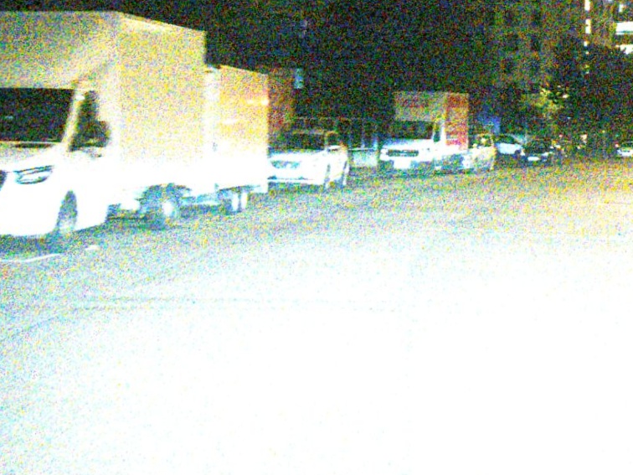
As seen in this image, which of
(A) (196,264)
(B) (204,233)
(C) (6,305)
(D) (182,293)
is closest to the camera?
(C) (6,305)

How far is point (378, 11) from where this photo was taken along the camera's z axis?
59.6m

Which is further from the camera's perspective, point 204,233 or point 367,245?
point 204,233

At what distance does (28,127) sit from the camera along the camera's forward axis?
770 inches

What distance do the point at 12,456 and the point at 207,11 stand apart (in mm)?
29324

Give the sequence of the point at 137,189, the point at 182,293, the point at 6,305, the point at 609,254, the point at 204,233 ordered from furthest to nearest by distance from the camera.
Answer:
the point at 204,233
the point at 137,189
the point at 609,254
the point at 182,293
the point at 6,305

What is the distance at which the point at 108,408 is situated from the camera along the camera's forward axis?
25.9 feet

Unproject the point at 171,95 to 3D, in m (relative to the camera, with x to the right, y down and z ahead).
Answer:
(-2.30, -2.15, 21.72)

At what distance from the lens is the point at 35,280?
1501 cm

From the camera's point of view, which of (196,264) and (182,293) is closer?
(182,293)

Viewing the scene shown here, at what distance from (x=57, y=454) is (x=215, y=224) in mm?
17871

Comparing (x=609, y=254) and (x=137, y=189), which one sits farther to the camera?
(x=137, y=189)

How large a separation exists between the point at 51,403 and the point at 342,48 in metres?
52.7

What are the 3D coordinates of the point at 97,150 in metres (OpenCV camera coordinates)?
(-2.98, -1.15, 18.82)

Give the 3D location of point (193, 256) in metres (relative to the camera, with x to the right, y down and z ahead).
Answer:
(-1.57, 0.22, 17.78)

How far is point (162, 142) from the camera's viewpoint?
2130 centimetres

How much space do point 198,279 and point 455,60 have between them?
45.4m

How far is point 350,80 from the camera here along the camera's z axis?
59.8m

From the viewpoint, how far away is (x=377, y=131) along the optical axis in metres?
58.7

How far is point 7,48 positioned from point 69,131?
1.85 metres

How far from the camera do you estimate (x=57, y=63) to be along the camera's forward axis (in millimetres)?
18728

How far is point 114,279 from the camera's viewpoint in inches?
593

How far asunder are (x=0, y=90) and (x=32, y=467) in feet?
42.1
